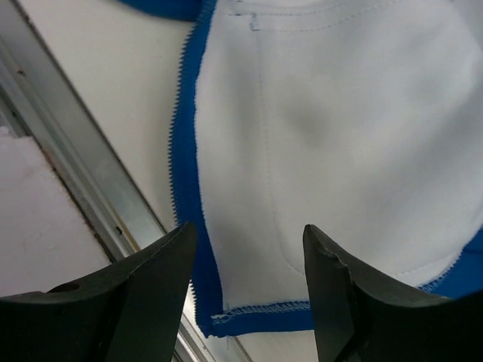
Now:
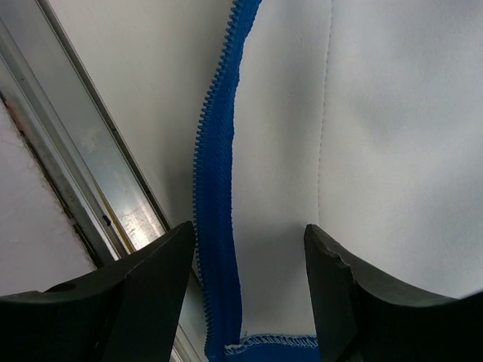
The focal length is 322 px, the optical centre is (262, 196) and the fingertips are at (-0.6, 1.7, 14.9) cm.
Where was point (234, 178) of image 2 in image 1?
[201, 181]
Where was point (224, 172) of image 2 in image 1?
[192, 177]
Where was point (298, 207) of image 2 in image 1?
[255, 197]
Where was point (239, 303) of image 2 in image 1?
[218, 280]
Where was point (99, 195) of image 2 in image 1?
[112, 211]
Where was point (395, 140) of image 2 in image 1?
[326, 139]
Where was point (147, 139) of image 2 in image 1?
[139, 159]
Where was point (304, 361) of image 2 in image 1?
[279, 325]
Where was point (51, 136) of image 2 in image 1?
[75, 169]
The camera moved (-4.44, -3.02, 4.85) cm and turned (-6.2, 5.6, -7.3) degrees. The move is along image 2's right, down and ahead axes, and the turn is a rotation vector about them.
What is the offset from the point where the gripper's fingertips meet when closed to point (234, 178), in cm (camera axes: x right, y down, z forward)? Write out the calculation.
In image 1: (201, 181)
Lens distortion: small
With the camera's turn undone = (201, 181) rotated by (6.2, -5.6, 7.3) degrees = (172, 135)
Parallax in x = 172 - 234 = -62 px
Pixels from centre = 172 - 262 = -90 px
Depth = (focal length × move right - pixels from centre × move ahead) / parallax = (322 × (-4.44) - (-90) × 4.85) / (-62) = (-1429.68 - (-436.5)) / (-62) = -993.18 / (-62) = 16.0 cm
Right of the camera = (x - centre x) × depth / focal length = (234 - 262) × 16.0 / 322 = -1.4 cm
Down from the camera = (y - centre y) × depth / focal length = (178 - 196) × 16.0 / 322 = -0.9 cm
Offset = (right, down, depth) - fingertips = (-1.4, -0.9, 16.0) - (-0.6, 1.7, 14.9) = (-0.8, -2.6, 1.1) cm
Is that point where the fingertips would close? no
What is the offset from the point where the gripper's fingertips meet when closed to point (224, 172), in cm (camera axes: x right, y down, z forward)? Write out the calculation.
In image 1: (192, 177)
Lens distortion: small
With the camera's turn undone = (192, 177) rotated by (6.2, -5.6, 7.3) degrees = (162, 130)
Parallax in x = 162 - 224 = -62 px
Pixels from centre = 162 - 262 = -100 px
Depth = (focal length × move right - pixels from centre × move ahead) / parallax = (322 × (-4.44) - (-100) × 4.85) / (-62) = (-1429.68 - (-485)) / (-62) = -944.68 / (-62) = 15.2 cm
Right of the camera = (x - centre x) × depth / focal length = (224 - 262) × 15.2 / 322 = -1.8 cm
Down from the camera = (y - centre y) × depth / focal length = (172 - 196) × 15.2 / 322 = -1.1 cm
Offset = (right, down, depth) - fingertips = (-1.8, -1.1, 15.2) - (-0.6, 1.7, 14.9) = (-1.2, -2.8, 0.3) cm
Is that point where the fingertips would close? no
